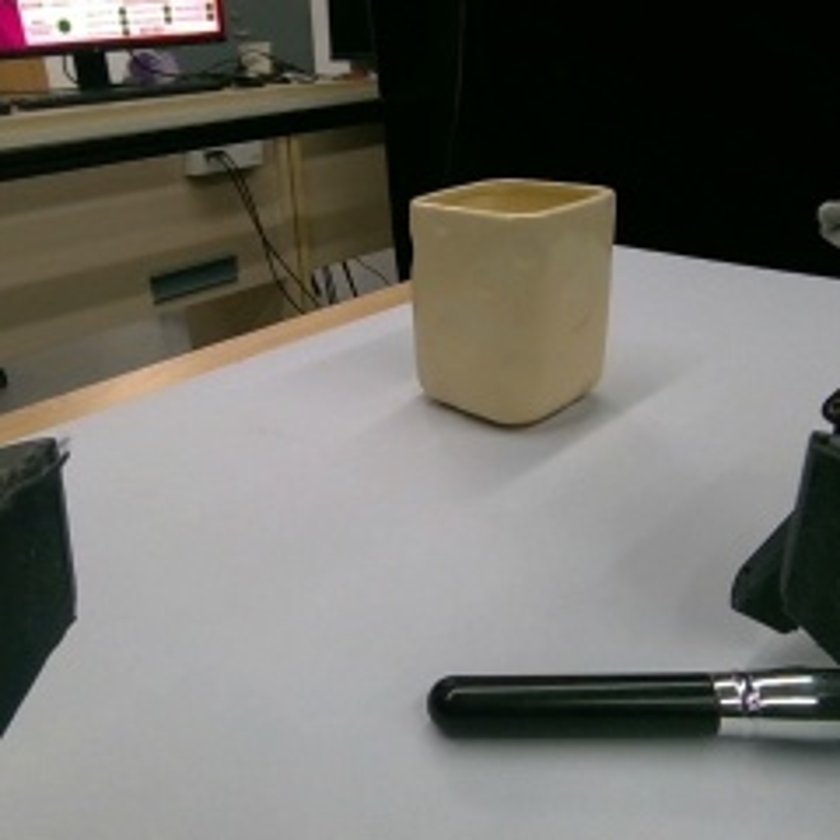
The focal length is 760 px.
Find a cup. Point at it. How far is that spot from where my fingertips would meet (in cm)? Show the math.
Where the fingertips would meet: pixel (412, 470), depth ≈ 11.4 cm
Cup: pixel (512, 236), depth ≈ 34.4 cm
Forward = object depth - fingertip depth = 34.4 - 11.4 = 23.0 cm
Right of the fingertips ≈ 6.5 cm
Down from the fingertips ≈ -9.1 cm
Total distance = sqrt(forward^2 + right^2 + down^2) = sqrt(23.0^2 + 6.5^2 + (-9.1)^2) = 25.6 cm
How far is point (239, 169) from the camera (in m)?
1.598
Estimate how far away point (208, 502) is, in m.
0.354
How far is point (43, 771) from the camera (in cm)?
22.3
